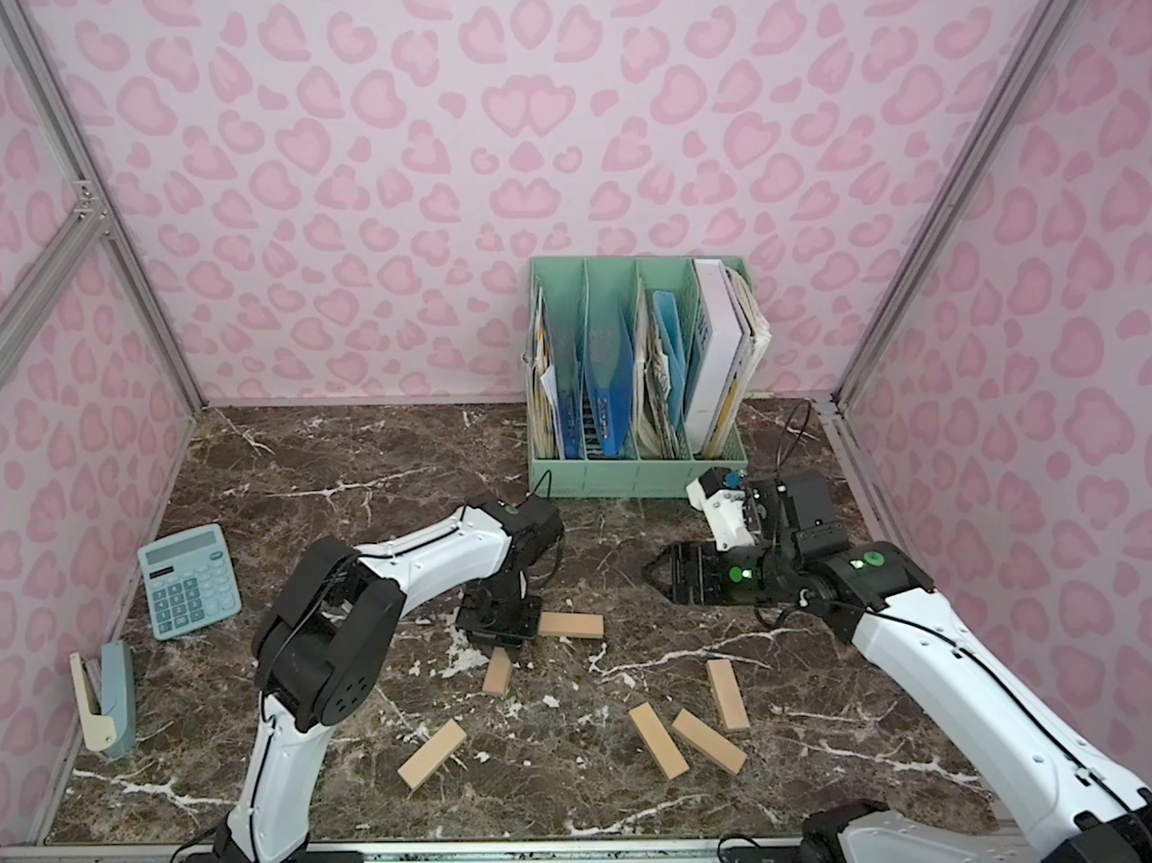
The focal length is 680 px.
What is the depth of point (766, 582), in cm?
65.8
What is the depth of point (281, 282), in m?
1.09
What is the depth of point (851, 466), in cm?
116.2
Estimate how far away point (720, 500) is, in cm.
73.9
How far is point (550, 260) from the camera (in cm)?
104.4
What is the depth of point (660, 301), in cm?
101.2
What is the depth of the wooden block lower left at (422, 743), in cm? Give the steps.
Physical size: about 8.7 cm
Endpoints: (396, 769), (449, 717)
Size in pixels = sqrt((449 - 396)^2 + (769 - 717)^2) = 74 px
Distance = focal length * physical size / size in pixels = 680 * 8.7 / 74 = 79.9 cm
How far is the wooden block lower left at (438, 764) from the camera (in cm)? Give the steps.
Physical size: about 8.6 cm
Endpoints: (412, 790), (465, 738)
Size in pixels = sqrt((465 - 412)^2 + (790 - 738)^2) = 74 px
Distance = focal length * physical size / size in pixels = 680 * 8.6 / 74 = 79.0 cm
